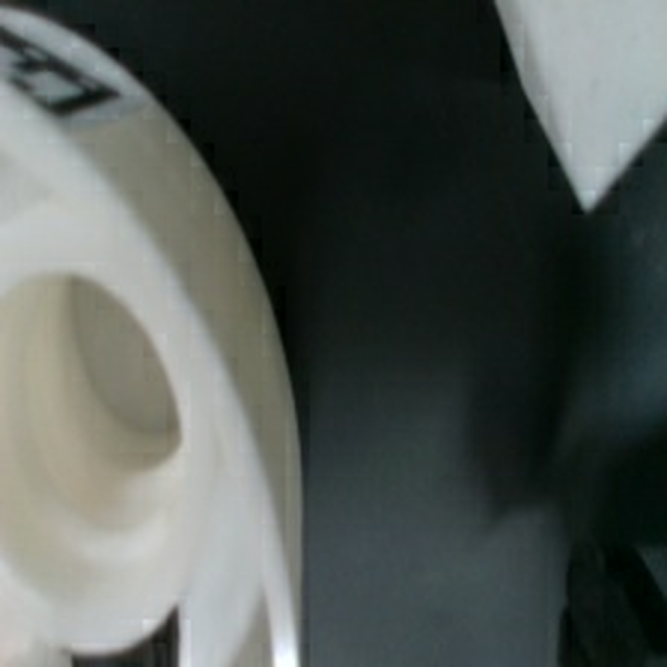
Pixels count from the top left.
Prompt: What's the depth of the spot at pixel <415, 424> in this frame? No need to be exact.
Response: around 9 centimeters

Prompt: Compared with the spot at pixel <561, 588>, is the spot at pixel <343, 31> closer to the camera? (yes/no)
Response: yes

Prompt: In terms of depth, which comes first from the camera: the spot at pixel <55, 415> or the spot at pixel <611, 376>?
Response: the spot at pixel <55, 415>

Prompt: How far does the spot at pixel <376, 266> lie from the point of view of this shot? No need to be exact.
Response: around 9 centimeters

Prompt: What's the z-distance of the spot at pixel <466, 582> from the camera? No need to be exact.
Response: around 10 centimeters

